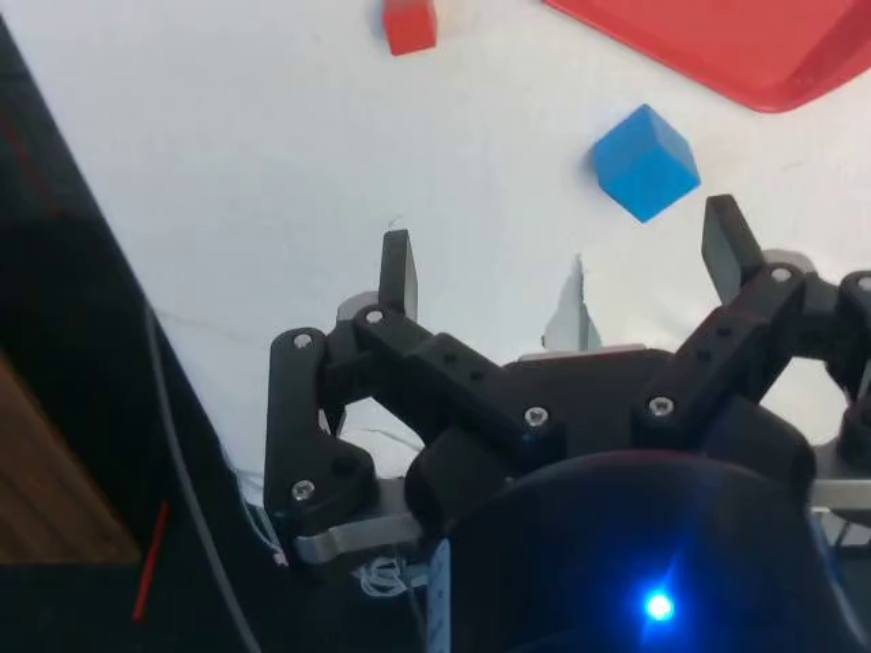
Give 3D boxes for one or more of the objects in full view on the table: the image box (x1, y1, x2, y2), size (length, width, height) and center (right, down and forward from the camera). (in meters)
1. blue cube: [592, 105, 700, 222]; [0.052, 0.049, 0.053]; [0.145, -0.118, 0.579] m

